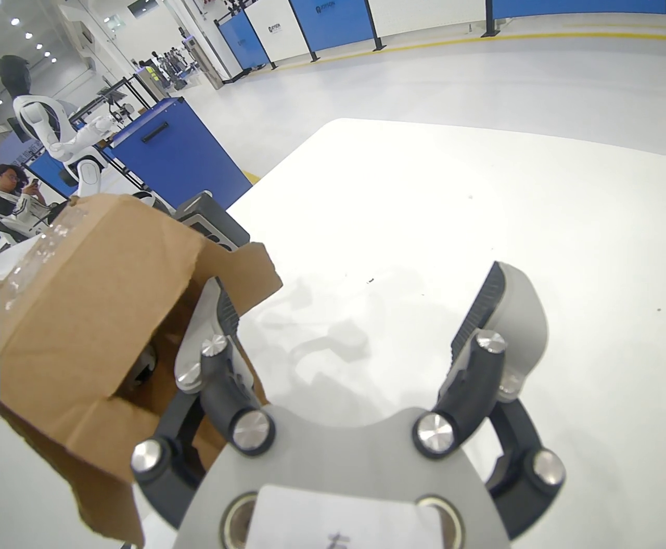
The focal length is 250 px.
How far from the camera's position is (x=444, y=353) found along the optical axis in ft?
0.907

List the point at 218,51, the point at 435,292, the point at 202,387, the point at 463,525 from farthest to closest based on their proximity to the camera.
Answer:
1. the point at 218,51
2. the point at 435,292
3. the point at 202,387
4. the point at 463,525

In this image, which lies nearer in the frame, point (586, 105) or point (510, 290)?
point (510, 290)

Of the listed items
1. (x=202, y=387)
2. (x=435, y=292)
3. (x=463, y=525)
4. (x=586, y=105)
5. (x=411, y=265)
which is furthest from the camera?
(x=586, y=105)

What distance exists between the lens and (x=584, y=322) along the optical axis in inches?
9.75

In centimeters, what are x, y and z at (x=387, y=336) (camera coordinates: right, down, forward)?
(5.9, 9.5, 31.0)

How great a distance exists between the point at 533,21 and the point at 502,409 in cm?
366.2

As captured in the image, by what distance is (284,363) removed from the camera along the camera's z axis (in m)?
0.334

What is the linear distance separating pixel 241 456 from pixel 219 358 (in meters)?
0.033

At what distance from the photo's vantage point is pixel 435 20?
2633mm

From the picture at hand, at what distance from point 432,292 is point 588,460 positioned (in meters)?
0.205

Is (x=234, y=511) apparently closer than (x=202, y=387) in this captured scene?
Yes

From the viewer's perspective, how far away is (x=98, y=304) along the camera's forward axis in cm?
8.6

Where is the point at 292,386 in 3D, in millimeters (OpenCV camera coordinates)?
(-62, 161, 312)

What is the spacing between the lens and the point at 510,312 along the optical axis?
0.079 meters

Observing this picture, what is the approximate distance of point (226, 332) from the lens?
92 mm

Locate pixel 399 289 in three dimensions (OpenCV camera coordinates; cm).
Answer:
(8.1, 4.0, 34.3)

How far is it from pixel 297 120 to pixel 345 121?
7.522ft

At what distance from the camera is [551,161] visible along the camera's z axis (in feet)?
1.259

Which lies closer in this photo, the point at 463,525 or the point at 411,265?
the point at 463,525

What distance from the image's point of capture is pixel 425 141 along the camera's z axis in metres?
0.526

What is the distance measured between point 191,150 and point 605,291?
1.504 meters

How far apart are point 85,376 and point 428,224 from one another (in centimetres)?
40.0
